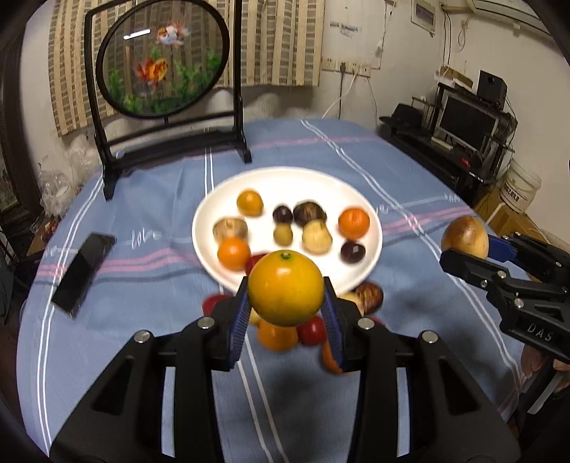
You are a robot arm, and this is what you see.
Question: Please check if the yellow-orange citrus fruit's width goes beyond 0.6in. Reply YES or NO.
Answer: YES

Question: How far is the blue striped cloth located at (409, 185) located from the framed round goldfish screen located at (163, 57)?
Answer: 23.2in

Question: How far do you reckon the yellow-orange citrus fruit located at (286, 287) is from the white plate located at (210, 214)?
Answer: 9.5in

